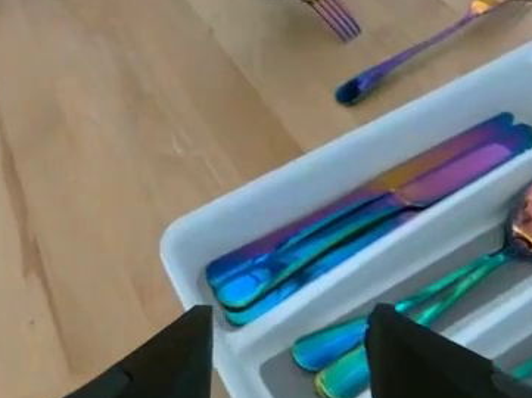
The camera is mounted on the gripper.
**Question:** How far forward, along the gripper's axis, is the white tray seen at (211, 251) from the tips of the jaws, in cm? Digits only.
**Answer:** 15.0

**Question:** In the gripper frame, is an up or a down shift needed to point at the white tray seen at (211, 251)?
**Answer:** down

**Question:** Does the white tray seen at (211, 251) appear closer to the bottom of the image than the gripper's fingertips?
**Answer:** no

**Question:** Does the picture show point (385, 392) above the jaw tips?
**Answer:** no

